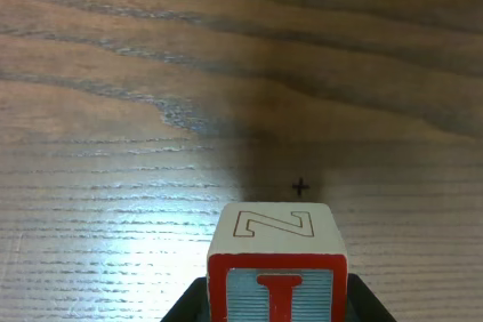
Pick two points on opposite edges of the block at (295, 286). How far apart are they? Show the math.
Actual size ≈ 2.9 cm
Edge pixels: (208, 286), (346, 286)
Size in pixels = 346 - 208 = 138 px
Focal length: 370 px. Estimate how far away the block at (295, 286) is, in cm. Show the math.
Distance from the camera = focal length · actual size / size in pixels = 370 · 2.9 / 138 = 7.8 cm
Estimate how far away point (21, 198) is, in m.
0.132
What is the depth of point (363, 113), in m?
0.129
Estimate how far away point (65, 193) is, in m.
0.132
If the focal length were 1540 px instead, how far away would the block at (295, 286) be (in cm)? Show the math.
Distance from the camera = focal length · actual size / size in pixels = 1540 · 2.9 / 138 = 32.4 cm
